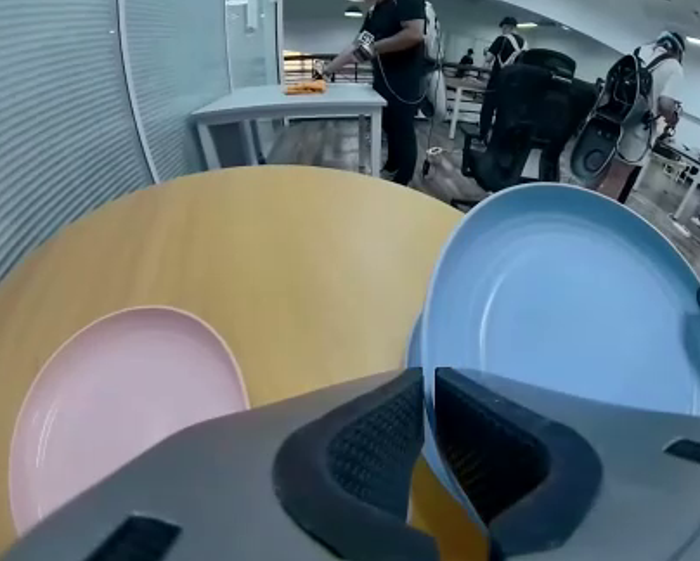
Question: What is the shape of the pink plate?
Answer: The pink plate is round.

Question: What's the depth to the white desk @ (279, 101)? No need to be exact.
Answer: The camera is 1.2 m from the white desk @ (279, 101).

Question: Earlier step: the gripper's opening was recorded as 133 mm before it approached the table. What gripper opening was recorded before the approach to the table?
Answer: The recorded gripper opening was 133 mm.

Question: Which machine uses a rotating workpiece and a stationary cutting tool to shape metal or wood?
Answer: A lathe

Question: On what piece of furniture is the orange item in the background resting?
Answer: On a white table

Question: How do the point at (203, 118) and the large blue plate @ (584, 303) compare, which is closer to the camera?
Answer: The large blue plate @ (584, 303), it seems.

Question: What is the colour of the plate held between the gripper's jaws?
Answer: The plate held between the jaws is blue.

